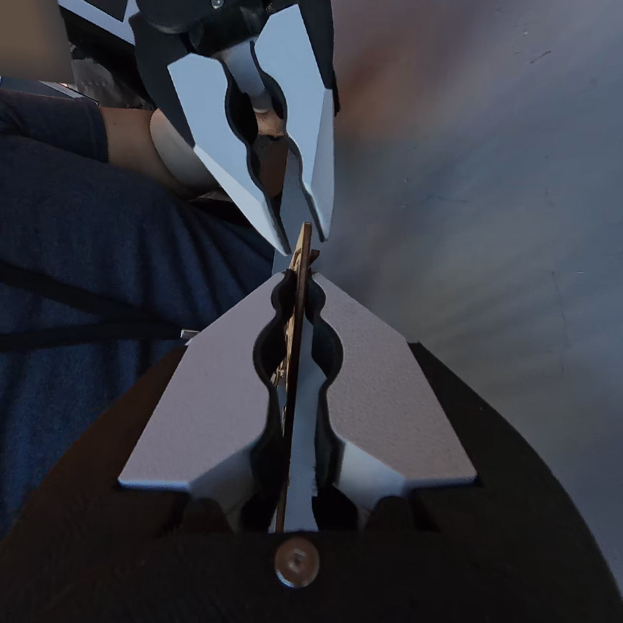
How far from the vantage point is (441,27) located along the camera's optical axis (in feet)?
0.732

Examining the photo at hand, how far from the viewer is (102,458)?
2.66 inches

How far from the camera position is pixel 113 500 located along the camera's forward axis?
0.201 ft

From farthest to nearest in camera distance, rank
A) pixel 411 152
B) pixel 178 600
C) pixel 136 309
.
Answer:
pixel 136 309 > pixel 411 152 > pixel 178 600

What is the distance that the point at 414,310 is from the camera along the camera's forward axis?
20.2 centimetres

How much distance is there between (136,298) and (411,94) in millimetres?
264

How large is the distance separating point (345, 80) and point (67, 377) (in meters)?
0.323

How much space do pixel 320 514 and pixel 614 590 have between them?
0.196 m

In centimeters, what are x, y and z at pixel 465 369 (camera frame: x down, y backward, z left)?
(2.6, -17.4, -7.1)

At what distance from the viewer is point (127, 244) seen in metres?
0.321

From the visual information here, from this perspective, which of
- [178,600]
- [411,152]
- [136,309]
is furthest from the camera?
[136,309]

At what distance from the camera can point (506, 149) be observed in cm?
17.7

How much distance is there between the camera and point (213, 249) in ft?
1.189

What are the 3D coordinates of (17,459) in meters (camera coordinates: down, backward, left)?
(0.109, -0.270, 0.220)

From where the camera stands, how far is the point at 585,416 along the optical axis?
13.6 centimetres

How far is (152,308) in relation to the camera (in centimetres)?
32.5

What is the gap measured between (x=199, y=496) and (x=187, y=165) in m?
0.405

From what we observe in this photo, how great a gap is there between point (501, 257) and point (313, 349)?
0.363 feet

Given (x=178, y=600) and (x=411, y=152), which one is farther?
(x=411, y=152)

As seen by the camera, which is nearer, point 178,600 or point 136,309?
point 178,600

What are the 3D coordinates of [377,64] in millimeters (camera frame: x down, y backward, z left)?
(-180, -265, -47)

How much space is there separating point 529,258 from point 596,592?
136 millimetres
